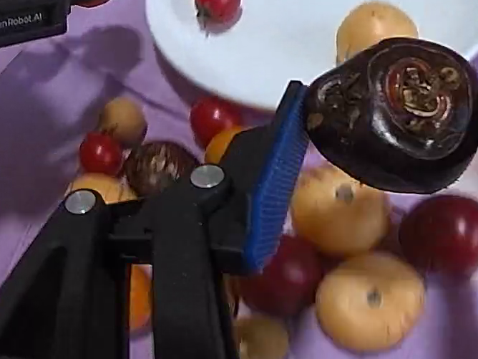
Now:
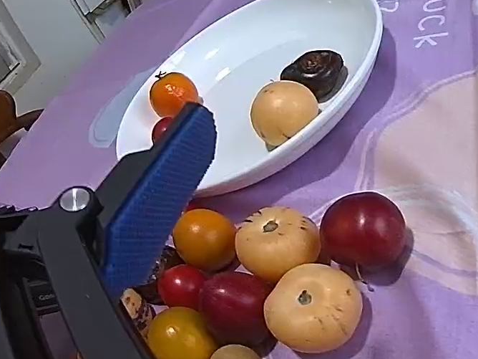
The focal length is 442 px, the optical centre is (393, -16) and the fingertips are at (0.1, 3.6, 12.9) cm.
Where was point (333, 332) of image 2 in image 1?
[394, 339]
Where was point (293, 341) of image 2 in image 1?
[343, 336]
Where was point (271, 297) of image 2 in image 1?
[330, 280]
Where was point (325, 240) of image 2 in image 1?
[410, 234]
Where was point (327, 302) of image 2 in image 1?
[400, 311]
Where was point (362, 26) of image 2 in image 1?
out of view
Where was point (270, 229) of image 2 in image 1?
[344, 197]
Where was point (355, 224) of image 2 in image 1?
[453, 231]
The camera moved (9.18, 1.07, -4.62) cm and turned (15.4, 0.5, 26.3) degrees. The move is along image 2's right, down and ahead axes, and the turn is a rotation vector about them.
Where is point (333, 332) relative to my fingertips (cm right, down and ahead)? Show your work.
Same point in image 1: (394, 339)
Lens distortion: too large to triangulate
Depth by eye: about 13.8 cm
Right of the camera: about -2.5 cm
Down from the camera: about 14.3 cm
Offset = (right, down, depth) - fingertips = (-2.5, 14.3, 13.8) - (0.1, 3.6, 12.9) = (-2.6, 10.7, 0.9) cm
Is that point where the fingertips would close? no
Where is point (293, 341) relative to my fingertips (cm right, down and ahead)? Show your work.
Same point in image 1: (343, 336)
Lens distortion: too large to triangulate
Depth by eye: about 13.5 cm
Right of the camera: about -4.2 cm
Down from the camera: about 14.8 cm
Offset = (right, down, depth) - fingertips = (-4.2, 14.8, 13.5) - (0.1, 3.6, 12.9) = (-4.3, 11.2, 0.6) cm
Is that point where the fingertips would close? no
